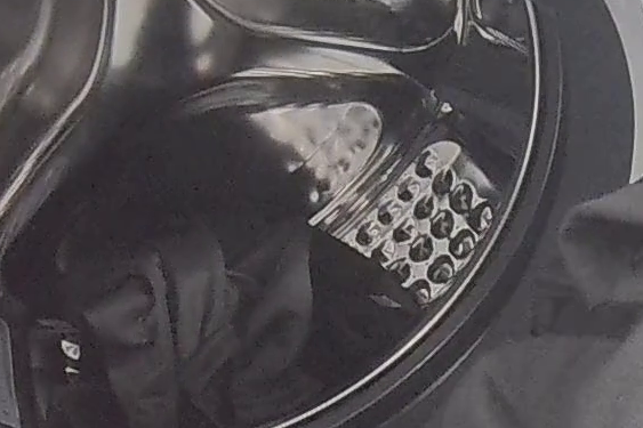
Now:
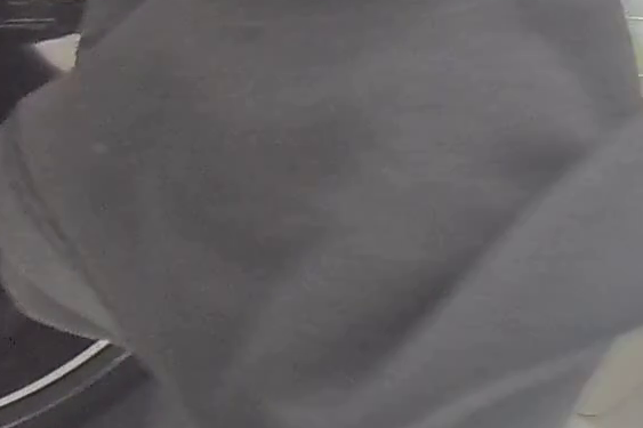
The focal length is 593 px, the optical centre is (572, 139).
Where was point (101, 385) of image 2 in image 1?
[368, 412]
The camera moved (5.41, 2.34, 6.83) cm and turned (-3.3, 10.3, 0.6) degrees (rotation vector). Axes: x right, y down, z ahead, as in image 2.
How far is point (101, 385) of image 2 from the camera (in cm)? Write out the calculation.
Match in image 1: (368, 412)
Lens distortion: too large to triangulate
Depth by eye ≈ 21.9 cm
